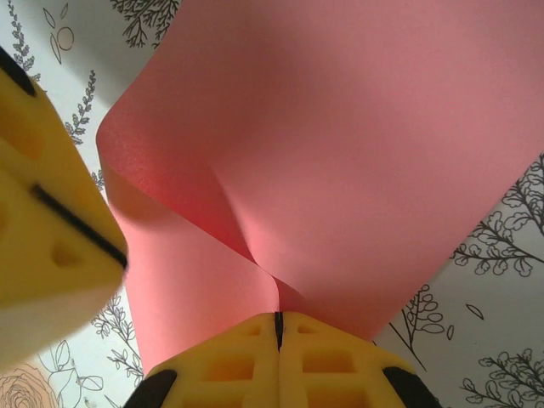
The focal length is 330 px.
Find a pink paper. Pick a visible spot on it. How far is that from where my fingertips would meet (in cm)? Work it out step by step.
Where the fingertips would meet: pixel (278, 330), depth ≈ 9.3 cm
Pink paper: pixel (337, 139), depth ≈ 8.5 cm
Ahead = object depth - fingertip depth = 8.5 - 9.3 = -0.8 cm
Right of the fingertips ≈ 1.5 cm
Down from the fingertips ≈ -5.2 cm
Straight-line distance = sqrt(ahead^2 + right^2 + down^2) = sqrt((-0.8)^2 + 1.5^2 + (-5.2)^2) = 5.5 cm
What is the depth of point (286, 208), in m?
0.090
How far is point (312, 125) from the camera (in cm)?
8.6
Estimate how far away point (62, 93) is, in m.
0.111
